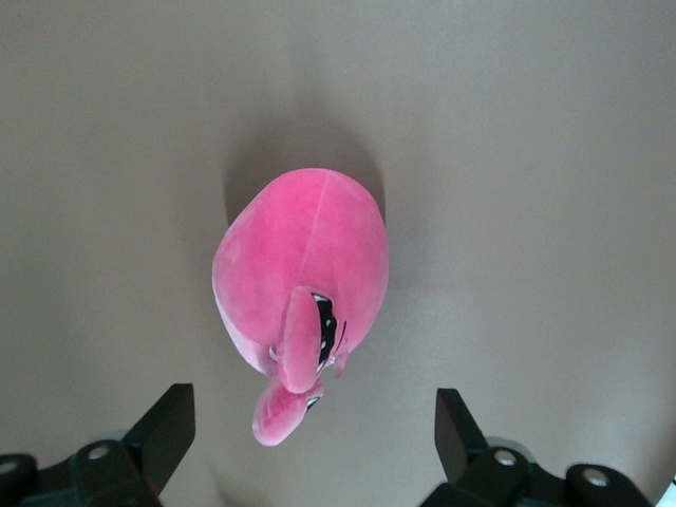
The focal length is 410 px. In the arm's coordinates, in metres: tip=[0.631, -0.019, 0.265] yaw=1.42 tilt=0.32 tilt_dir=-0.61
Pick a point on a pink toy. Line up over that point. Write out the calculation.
Pink toy: pixel (301, 266)
Going straight down, the gripper lands at: (355, 270)
Error right in the picture ~ -0.035 m
Error up in the picture ~ 0.009 m
Picture right, in the arm's axes = (cos(yaw), sin(yaw)) = (cos(1.42), sin(1.42)) = (0.150, 0.989)
Picture up, in the arm's axes = (-sin(yaw), cos(yaw)) = (-0.989, 0.150)
Move = error right * picture right + error up * picture up = -0.035 * (0.150, 0.989) + 0.009 * (-0.989, 0.150) = (-0.014, -0.033) m
Goal = tip + move = (0.631, -0.019) + (-0.014, -0.033) = (0.617, -0.052) m
Length of the move = sqrt((-0.014)**2 + (-0.033)**2) = 0.036 m
Lined up before the move (within 0.02 m)? 0.036 >= 0.02, so no
